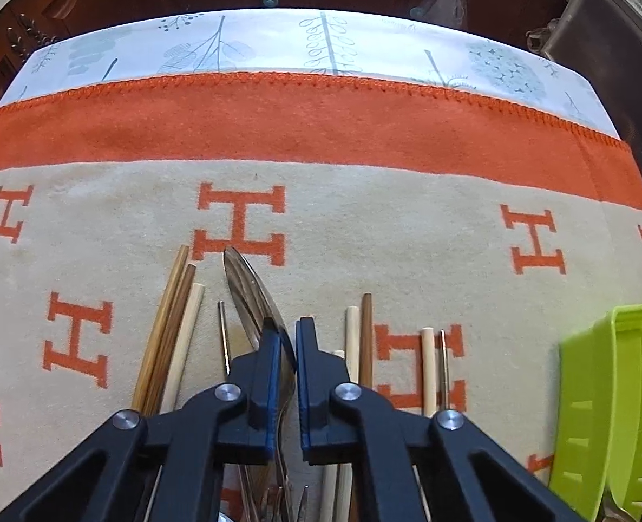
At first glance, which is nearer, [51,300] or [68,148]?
[51,300]

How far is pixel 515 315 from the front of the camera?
14.7 centimetres

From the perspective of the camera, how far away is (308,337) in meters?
0.112

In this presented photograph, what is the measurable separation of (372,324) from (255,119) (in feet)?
0.409

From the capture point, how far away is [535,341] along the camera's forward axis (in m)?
0.144

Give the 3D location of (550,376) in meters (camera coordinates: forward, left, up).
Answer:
(0.138, -0.123, -0.063)

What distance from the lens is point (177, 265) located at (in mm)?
141

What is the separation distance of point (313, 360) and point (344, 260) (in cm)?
5.9

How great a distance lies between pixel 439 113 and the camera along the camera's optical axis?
7.33 inches

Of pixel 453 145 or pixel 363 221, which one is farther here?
pixel 453 145

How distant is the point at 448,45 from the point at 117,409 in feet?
1.097

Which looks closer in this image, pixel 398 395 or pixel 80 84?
pixel 398 395

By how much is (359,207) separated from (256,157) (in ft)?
0.192

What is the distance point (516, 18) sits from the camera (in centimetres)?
58.8

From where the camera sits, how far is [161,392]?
0.125 metres

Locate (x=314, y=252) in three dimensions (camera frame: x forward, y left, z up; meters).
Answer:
(0.149, 0.003, 0.004)

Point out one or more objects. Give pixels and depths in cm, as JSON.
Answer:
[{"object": "cloth", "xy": [109, 221], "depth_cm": 14.4}, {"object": "metal spoon", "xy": [252, 299], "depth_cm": 13.0}]

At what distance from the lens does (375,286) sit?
0.146 meters
